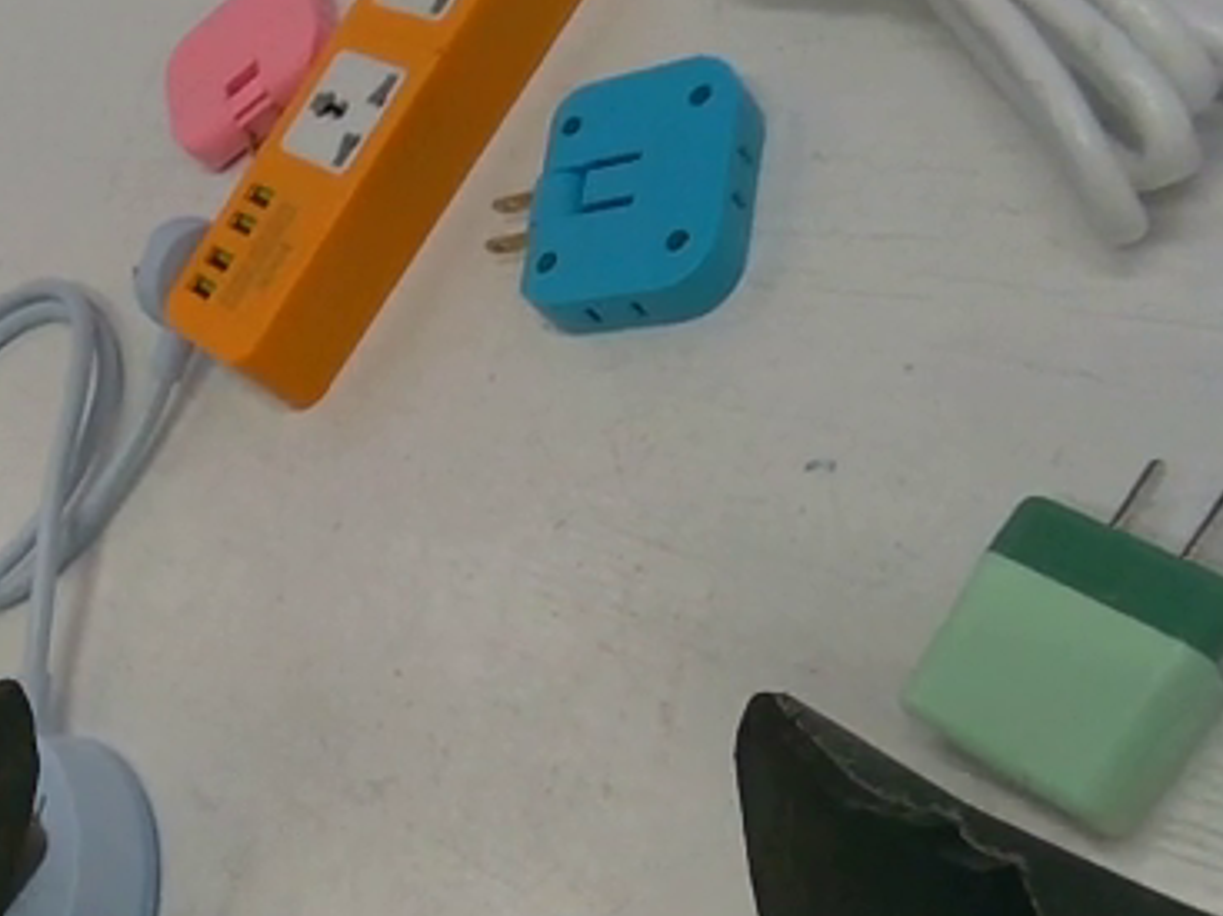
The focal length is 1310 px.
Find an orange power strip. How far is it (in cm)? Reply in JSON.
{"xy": [418, 78], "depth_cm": 35.3}
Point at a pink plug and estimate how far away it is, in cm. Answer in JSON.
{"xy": [241, 61], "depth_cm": 43.4}
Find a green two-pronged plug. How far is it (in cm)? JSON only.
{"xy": [1084, 661], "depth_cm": 21.2}
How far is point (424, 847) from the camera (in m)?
0.308
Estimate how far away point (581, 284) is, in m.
0.316
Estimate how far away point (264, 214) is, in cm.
37.2
